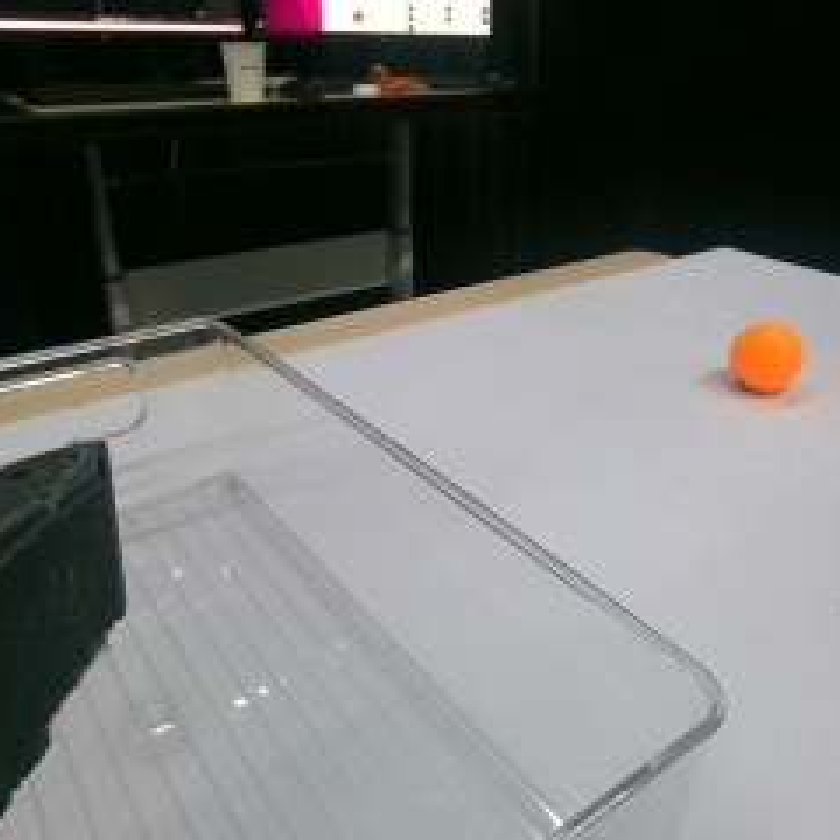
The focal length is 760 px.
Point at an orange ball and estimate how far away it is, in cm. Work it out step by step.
Location: (764, 355)
Edges: (740, 383), (792, 331)
Apparent span = sqrt((792 - 740)**2 + (383 - 331)**2) = 74 px
Real span ~ 4.1 cm
Distance from the camera = focal length * real span / apparent span = 760 * 4.1 / 74 = 42.1 cm
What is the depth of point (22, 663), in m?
0.069
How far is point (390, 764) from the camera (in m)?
0.220
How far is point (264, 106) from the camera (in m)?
1.266
